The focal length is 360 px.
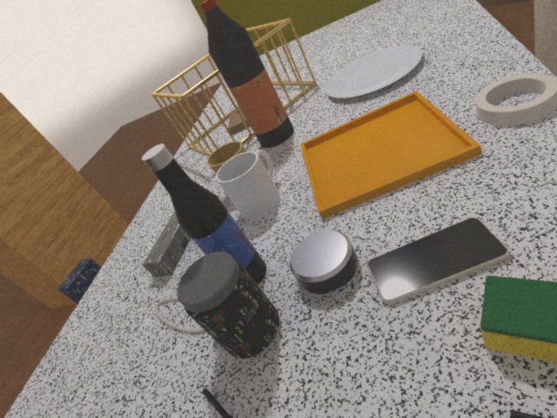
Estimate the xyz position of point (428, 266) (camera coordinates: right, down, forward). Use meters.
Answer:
(0.169, 0.065, 0.401)

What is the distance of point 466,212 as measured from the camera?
1.452 ft

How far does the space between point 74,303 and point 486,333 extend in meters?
2.807

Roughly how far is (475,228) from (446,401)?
0.195 meters

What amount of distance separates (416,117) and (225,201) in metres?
0.396

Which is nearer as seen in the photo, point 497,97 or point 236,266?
point 236,266

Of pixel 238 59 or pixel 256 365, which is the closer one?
pixel 256 365

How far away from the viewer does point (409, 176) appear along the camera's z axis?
518mm

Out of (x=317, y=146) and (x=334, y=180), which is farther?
(x=317, y=146)

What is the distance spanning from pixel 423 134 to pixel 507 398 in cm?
41.6

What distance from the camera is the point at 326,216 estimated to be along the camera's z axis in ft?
1.808

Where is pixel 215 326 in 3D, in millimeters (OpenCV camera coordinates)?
(-67, 125, 380)

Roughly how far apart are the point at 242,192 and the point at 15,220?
225.5cm

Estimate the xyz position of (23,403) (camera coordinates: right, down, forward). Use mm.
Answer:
(-393, 299, 547)

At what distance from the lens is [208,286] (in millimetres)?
374

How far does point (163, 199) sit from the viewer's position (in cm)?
86.8

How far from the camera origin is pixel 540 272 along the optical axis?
351 millimetres

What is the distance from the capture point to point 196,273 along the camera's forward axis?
399 millimetres

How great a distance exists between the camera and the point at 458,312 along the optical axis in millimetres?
358

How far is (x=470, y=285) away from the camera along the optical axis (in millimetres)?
373

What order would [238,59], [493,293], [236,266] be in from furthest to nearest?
[238,59] > [236,266] > [493,293]

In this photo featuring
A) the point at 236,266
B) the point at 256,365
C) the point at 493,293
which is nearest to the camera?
the point at 493,293

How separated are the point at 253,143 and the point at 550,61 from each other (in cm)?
112.8
